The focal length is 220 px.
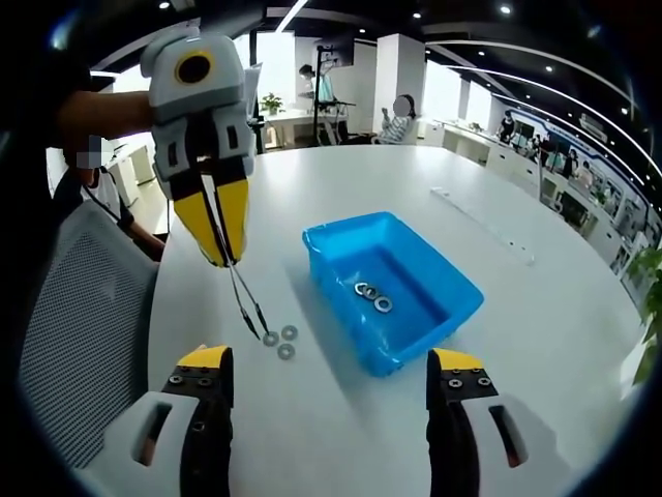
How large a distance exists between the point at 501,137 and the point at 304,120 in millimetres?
4531

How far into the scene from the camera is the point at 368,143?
2.032m

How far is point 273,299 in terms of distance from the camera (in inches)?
9.00

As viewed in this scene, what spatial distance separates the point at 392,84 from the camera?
3109 mm

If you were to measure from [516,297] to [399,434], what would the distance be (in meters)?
0.250

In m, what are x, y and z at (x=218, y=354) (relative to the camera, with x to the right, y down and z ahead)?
(-0.079, 0.071, 0.126)

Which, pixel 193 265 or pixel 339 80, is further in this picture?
pixel 339 80

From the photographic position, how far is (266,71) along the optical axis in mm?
2659

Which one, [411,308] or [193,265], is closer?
[411,308]

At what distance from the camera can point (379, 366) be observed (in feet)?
0.494

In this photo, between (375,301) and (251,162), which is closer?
(251,162)

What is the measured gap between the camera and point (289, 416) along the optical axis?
0.136 meters

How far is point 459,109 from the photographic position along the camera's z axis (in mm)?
3873

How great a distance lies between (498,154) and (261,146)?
8.176 ft

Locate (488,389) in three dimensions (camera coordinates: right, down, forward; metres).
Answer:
(0.087, 0.076, 0.080)

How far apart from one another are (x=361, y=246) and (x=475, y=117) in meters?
6.196

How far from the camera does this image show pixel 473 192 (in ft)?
1.681
